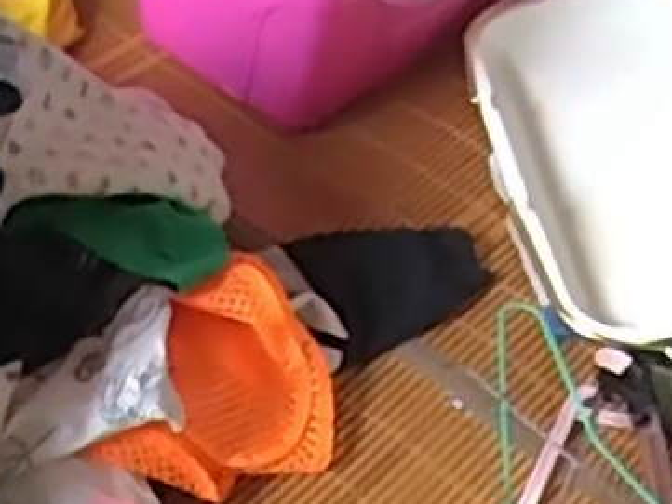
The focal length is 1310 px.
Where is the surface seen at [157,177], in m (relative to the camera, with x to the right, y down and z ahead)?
(-0.119, -0.049, 0.865)

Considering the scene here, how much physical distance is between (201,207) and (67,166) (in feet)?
0.360

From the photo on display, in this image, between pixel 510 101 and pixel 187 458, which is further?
pixel 510 101

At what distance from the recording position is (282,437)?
88.5cm

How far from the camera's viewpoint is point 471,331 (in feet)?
3.227

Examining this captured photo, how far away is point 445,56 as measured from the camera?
3.979 feet

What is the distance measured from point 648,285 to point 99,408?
60.6cm

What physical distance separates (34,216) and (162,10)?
1.139 feet

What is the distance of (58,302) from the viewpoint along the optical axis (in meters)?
0.771

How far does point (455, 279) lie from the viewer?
1010 mm

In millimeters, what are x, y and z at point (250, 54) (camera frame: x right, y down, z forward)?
(-69, -157, 1052)

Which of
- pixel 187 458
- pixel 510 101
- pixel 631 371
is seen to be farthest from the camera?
pixel 510 101

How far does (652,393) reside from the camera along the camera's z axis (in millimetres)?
941

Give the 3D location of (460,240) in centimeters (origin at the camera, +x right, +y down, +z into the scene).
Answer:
(9.7, -0.8, 103.2)

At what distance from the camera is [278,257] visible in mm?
970

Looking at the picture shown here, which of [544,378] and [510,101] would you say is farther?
[510,101]

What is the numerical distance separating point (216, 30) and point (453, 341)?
32.1cm

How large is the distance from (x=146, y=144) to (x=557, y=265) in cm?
33.0

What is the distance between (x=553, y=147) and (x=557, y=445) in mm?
365

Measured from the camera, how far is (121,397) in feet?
2.558

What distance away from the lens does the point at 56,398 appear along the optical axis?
0.772m

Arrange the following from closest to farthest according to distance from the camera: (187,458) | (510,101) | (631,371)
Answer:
(187,458) < (631,371) < (510,101)

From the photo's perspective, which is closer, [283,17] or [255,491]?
[255,491]
